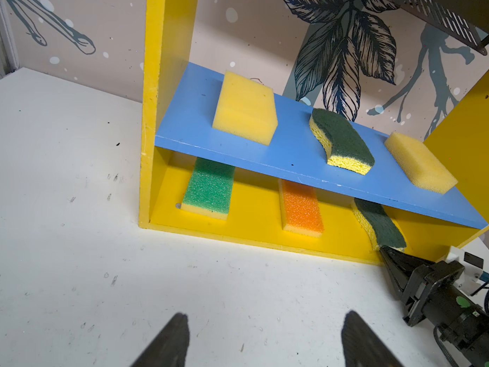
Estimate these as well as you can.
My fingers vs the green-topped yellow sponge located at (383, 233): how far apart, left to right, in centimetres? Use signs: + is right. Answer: 22.9
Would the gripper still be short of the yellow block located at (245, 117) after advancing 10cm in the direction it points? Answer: Yes.
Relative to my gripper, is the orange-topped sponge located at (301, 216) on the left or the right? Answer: right
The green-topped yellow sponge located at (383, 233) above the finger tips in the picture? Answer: Yes.
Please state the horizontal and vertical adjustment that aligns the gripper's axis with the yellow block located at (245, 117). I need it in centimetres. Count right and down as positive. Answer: -1.7, -3.3
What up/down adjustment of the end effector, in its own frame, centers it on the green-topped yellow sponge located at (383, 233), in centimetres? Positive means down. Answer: 18.6
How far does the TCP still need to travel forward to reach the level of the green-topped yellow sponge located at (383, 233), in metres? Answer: 0.297
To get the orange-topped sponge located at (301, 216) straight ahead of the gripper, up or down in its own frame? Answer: down
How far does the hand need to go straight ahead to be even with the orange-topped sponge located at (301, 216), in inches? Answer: 10.6
